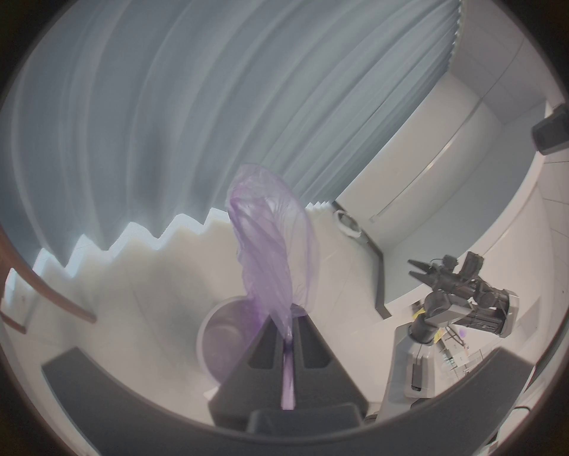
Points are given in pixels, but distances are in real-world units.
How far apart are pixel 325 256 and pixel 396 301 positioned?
2.271 feet

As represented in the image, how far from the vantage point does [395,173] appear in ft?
5.492

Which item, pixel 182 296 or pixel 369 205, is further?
pixel 369 205

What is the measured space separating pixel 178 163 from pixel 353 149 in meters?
1.210

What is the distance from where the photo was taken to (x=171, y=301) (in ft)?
1.356

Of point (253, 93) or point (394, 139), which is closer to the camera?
point (253, 93)

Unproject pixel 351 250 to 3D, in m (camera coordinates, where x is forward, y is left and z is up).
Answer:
(1.520, -0.705, -0.235)

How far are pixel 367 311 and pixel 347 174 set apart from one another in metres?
1.368

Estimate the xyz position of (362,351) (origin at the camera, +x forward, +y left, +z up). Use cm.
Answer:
(70.0, -46.8, -73.3)

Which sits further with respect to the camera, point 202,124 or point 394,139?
point 394,139

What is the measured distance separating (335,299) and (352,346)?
304 millimetres

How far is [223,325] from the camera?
45.0 centimetres

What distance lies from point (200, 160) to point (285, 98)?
15.14 inches

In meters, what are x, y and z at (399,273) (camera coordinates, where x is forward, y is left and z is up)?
(1.226, -1.108, -0.435)

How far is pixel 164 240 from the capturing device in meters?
0.531

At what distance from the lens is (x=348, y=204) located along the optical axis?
6.900 feet

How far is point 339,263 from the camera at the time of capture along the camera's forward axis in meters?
1.209

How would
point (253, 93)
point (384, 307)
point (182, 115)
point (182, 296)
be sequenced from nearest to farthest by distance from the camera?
point (182, 115)
point (253, 93)
point (182, 296)
point (384, 307)

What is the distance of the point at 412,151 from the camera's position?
1483mm

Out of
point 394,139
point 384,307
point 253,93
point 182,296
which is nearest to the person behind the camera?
point 253,93

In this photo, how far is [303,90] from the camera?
1.466 feet

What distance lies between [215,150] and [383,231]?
2.216 m

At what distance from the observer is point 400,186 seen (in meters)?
1.678
